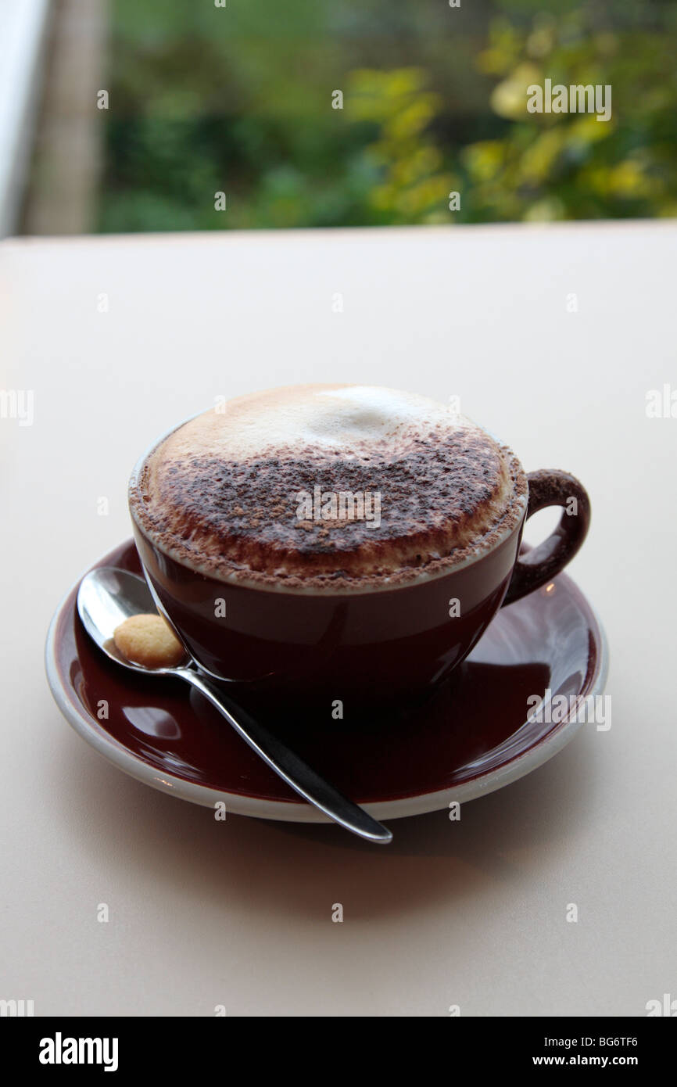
[request] Which one is closer to the lens, the coffee cup at pixel (354,572) or the small round biscuit, in this image?
[reply] the coffee cup
[request] Straight-line distance, the surface at (59,803) to the coffee cup at pixel (354,572)?
[reply] 10.9 centimeters
[request] Camera-to-dark red cup at pixel (358,618) range?
[reply] 40.5 centimeters
[request] How distant is the small round biscuit at pixel (148,641) from the saucer at pixel (354,744)?
[reply] 7.2 centimeters
[request] What's the z-distance of the surface at (512,804) from the camera?
[reply] 43.4 centimeters
[request] Would you say the saucer at pixel (354,744) sits under 20 centimeters away from the camera? (Y/N)
[reply] N
